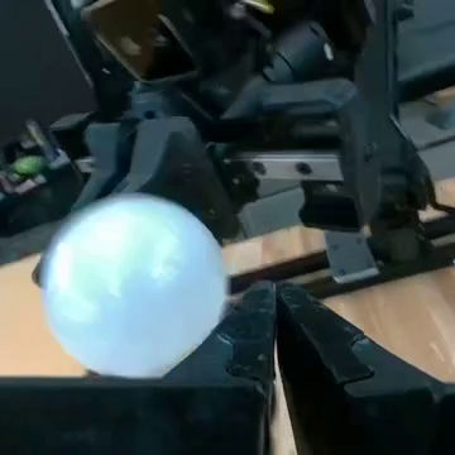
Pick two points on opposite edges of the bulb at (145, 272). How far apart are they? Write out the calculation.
True span ≈ 5.7 cm
Edge pixels: (60, 344), (202, 224)
Apparent span = sqrt((202 - 60)^2 + (344 - 224)^2) = 186 px
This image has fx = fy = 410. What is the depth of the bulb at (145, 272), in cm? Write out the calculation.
Depth = focal length * true span / apparent span = 410 * 5.7 / 186 = 12.6 cm
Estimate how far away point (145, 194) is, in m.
0.159
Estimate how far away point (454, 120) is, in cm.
102.4
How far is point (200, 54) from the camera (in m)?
0.171
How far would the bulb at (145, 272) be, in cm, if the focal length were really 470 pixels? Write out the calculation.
Depth = focal length * true span / apparent span = 470 * 5.7 / 186 = 14.4 cm
